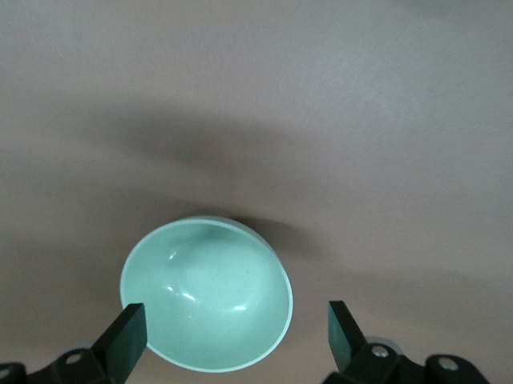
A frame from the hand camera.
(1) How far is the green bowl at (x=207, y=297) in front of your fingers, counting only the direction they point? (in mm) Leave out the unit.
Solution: 117
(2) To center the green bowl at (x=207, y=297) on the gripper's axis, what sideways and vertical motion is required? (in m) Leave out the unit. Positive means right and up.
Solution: -0.035, -0.050
